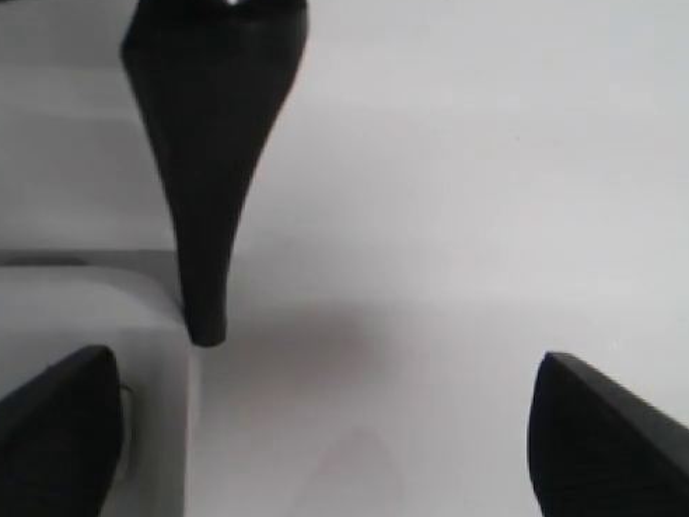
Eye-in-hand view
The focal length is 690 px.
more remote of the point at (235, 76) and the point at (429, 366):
The point at (429, 366).
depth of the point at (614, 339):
0.176 m.
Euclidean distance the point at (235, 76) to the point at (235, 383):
0.088 m.
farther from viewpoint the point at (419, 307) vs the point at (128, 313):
The point at (419, 307).
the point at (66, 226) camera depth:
0.165 m.
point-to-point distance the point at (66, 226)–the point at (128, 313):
0.045 m.
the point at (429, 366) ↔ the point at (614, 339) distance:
0.048 m.
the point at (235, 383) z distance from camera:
0.160 m.
